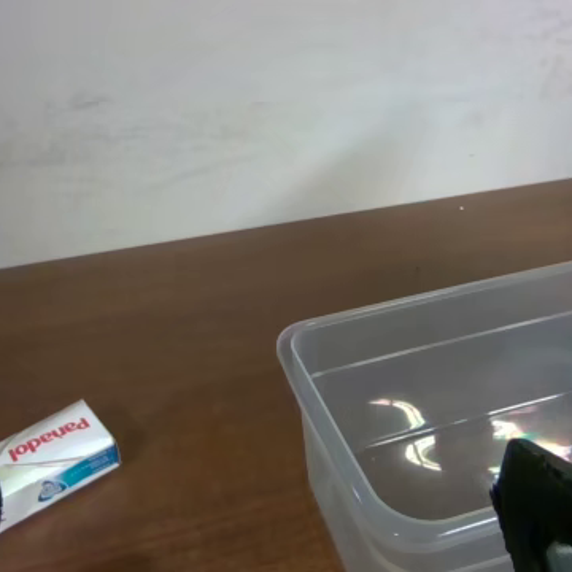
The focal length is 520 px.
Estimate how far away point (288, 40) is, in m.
0.55
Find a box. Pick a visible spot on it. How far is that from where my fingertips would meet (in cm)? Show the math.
Where the fingertips would meet: at (247, 469), depth ≈ 9.5 cm
Box: at (62, 453), depth ≈ 29.9 cm
Ahead = object depth − fingertip depth = 29.9 − 9.5 = 20.4 cm
Right of the fingertips ≈ -11.0 cm
Down from the fingertips ≈ 6.3 cm
Total distance = √(ahead² + right² + down²) = √(20.4² + (-11.0)² + 6.3²) = 24.0 cm
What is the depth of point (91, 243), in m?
0.60
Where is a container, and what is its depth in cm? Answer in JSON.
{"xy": [531, 355], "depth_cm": 31.3}
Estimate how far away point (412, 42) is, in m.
0.57
